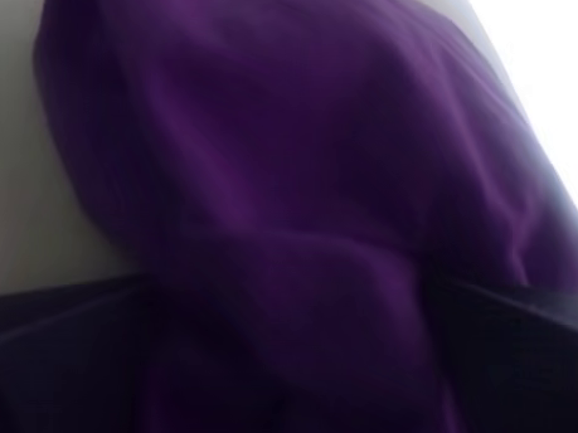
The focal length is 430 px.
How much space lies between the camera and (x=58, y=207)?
0.288ft

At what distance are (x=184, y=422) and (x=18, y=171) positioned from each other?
0.071 metres

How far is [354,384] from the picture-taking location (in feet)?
0.308

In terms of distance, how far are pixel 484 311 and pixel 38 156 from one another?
104 millimetres

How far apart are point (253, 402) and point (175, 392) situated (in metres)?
0.019

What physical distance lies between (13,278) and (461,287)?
9.9 centimetres

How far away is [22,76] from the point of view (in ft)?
0.283

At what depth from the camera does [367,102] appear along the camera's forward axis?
10.0 cm

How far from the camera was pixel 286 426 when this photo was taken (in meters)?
0.098

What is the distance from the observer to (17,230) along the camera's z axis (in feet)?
0.263

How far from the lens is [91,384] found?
75mm

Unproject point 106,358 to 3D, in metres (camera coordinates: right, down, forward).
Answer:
(-0.037, 0.029, 0.079)

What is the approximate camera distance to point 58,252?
0.085 metres

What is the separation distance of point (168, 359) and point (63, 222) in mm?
40

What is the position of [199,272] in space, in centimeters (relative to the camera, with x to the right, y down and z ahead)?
(-1.9, 1.2, 8.9)

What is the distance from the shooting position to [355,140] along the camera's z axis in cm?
10.0

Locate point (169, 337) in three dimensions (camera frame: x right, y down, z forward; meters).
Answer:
(-0.028, 0.029, 0.097)

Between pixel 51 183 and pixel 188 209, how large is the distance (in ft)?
0.109
